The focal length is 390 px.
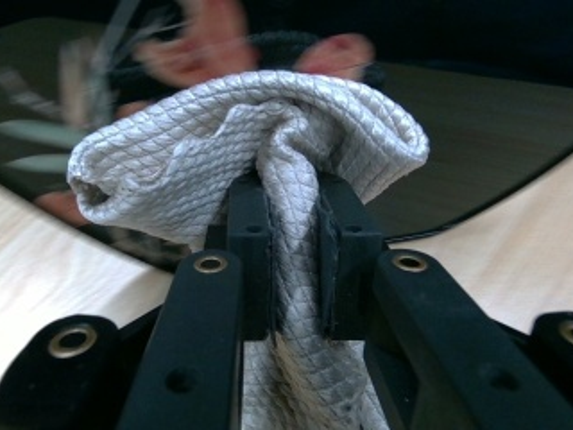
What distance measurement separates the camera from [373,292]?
0.08 metres

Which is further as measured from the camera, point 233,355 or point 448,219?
point 448,219

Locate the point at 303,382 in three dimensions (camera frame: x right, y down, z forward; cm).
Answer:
(0.4, 3.8, 8.8)

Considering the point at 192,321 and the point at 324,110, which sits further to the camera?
the point at 324,110

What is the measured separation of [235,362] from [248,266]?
28mm

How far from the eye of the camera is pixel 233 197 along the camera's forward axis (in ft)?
0.30

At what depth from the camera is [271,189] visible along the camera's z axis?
97 mm

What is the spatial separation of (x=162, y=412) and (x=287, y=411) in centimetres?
5.9

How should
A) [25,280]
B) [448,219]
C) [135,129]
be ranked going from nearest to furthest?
[135,129]
[25,280]
[448,219]

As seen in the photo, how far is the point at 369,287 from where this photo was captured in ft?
0.27

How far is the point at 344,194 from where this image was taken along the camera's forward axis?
3.74 inches

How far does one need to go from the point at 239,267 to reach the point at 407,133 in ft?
0.18

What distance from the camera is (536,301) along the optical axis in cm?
14.9

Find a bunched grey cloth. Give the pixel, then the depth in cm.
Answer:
(256, 153), 10.0 cm

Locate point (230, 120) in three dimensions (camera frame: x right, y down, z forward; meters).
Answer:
(-0.013, -0.022, 0.089)

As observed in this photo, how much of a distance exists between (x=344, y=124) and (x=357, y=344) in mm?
52

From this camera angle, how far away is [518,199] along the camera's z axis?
0.560 ft

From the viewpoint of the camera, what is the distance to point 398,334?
0.214 feet
